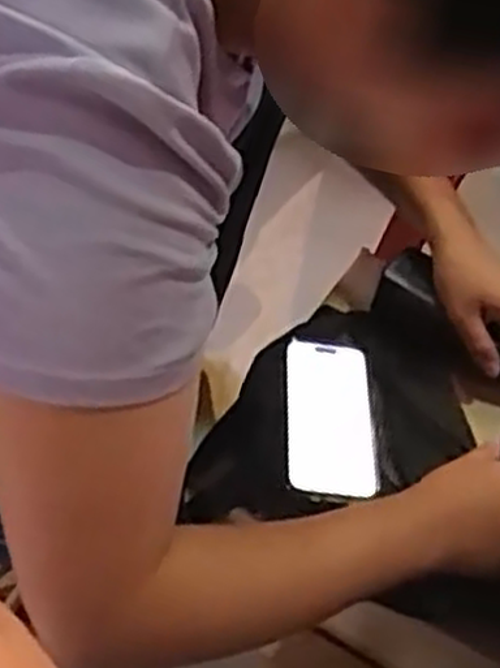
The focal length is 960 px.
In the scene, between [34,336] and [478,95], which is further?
[478,95]

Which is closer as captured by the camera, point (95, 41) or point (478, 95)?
point (95, 41)

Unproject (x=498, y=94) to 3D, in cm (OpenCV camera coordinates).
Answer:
(14.2, -13.8, 55.0)

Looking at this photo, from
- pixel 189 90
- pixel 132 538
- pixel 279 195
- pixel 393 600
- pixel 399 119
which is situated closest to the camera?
pixel 189 90

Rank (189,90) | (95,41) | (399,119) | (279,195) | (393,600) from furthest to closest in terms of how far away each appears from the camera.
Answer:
(279,195)
(393,600)
(399,119)
(189,90)
(95,41)

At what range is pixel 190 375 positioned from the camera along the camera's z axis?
50.5cm

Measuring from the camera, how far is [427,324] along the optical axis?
34.90 inches

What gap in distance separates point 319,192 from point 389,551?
3.192 ft

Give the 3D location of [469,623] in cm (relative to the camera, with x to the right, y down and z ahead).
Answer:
(15.3, 20.1, 70.9)

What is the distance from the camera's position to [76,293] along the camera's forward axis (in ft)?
1.481

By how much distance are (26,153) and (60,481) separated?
0.574 feet

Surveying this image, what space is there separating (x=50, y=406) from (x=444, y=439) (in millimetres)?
432

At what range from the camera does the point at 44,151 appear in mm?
439

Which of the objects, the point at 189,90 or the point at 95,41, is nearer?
the point at 95,41

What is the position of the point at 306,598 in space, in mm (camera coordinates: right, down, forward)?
(34, 162, 615)

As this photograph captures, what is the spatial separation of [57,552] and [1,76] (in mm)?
259

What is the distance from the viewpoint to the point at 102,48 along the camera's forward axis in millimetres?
432

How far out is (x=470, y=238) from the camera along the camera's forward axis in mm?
811

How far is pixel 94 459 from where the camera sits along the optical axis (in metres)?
0.499

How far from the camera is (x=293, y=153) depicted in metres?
1.488

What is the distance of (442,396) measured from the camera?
820 mm

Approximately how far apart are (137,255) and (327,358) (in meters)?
0.407

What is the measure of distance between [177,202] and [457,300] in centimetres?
42.1
